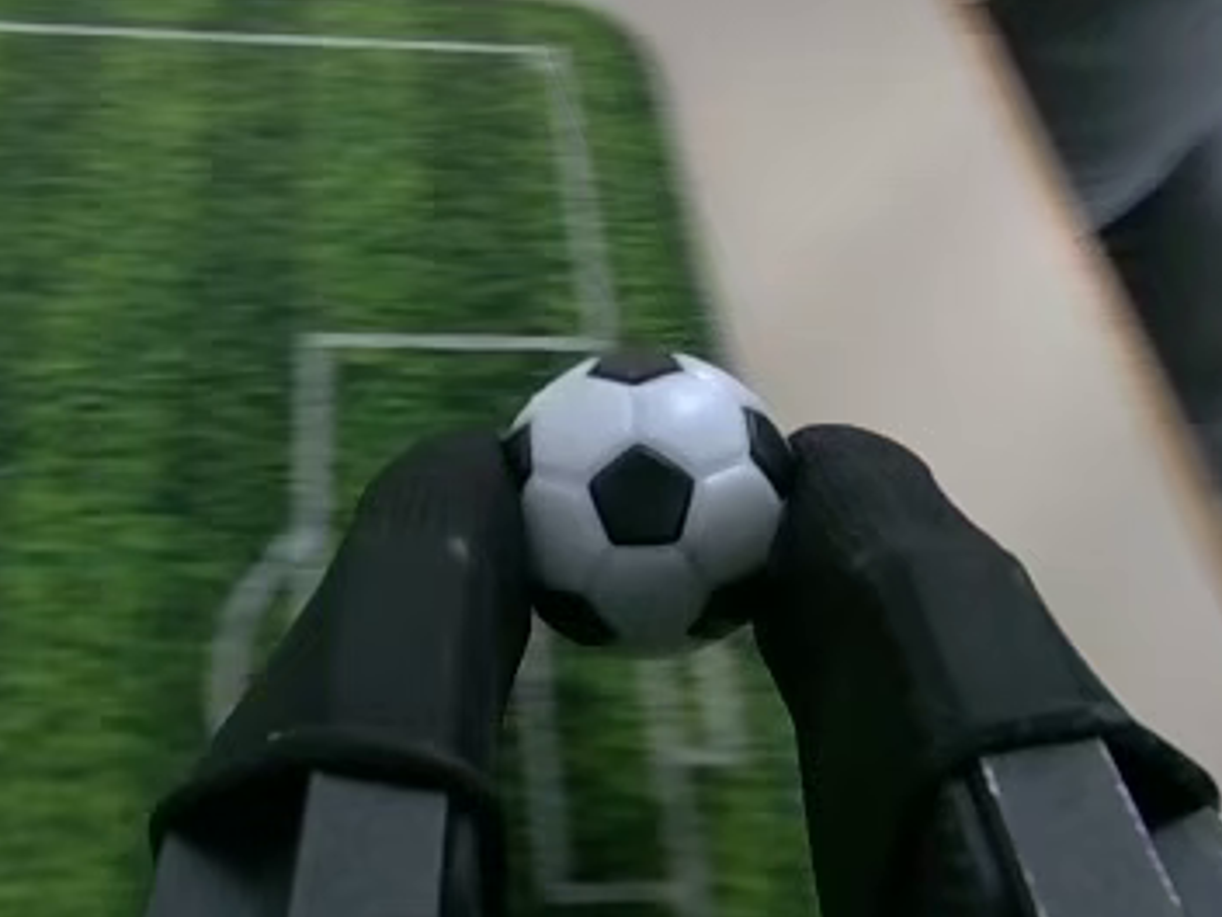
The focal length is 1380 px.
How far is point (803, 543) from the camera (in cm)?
8.7
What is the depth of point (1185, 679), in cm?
11.9
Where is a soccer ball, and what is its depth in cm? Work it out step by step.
Pixel: (650, 460)
Edge pixels: (649, 352), (649, 651)
Size in the image = 651 - 352 = 299 px
Real size: about 2.1 cm
Depth = focal length * real size / size in the image = 1380 * 2.1 / 299 = 9.7 cm
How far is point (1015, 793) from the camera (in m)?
0.061
